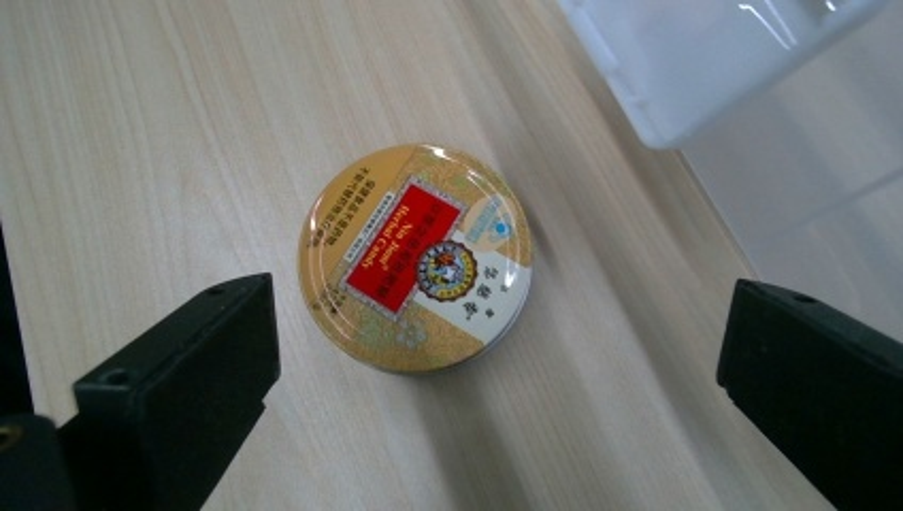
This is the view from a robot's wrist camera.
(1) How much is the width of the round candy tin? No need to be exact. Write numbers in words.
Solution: Seven centimetres.
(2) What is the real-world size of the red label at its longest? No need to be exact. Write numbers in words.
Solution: Four centimetres.
